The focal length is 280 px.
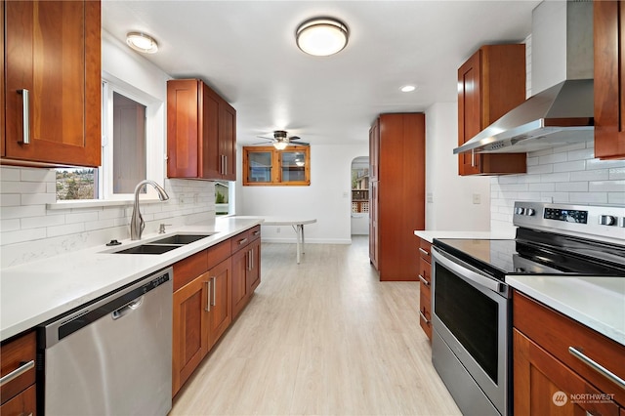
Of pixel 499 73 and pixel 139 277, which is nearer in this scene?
pixel 139 277

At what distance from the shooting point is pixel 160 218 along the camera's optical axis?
2.47 metres

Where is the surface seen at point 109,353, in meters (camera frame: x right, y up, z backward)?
(-0.77, -0.56, -1.06)

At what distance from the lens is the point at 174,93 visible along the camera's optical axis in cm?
265

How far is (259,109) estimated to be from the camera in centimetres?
394

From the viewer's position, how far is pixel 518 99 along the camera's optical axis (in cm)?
206

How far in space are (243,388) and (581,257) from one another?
6.48 ft

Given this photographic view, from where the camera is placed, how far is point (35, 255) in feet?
4.60

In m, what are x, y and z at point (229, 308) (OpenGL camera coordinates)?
(-0.71, -0.86, -2.38)

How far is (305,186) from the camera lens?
6805 mm

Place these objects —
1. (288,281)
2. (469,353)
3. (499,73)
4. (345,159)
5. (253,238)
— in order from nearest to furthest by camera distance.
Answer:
(469,353)
(499,73)
(253,238)
(288,281)
(345,159)

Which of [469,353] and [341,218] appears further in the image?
[341,218]

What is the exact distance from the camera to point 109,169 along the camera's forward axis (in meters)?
2.05

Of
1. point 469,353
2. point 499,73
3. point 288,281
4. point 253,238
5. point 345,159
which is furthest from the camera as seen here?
point 345,159

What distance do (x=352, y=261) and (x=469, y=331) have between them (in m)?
3.66

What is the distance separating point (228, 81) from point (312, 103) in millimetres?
1145

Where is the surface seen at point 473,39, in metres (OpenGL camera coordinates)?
(1.19, 1.25, -2.05)

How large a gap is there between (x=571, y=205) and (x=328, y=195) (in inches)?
213

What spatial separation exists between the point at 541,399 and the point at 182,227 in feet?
9.14

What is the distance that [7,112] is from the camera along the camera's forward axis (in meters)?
0.97

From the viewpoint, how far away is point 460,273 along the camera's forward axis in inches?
57.3

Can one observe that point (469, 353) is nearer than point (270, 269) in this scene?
Yes

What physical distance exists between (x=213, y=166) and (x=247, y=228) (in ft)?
2.44
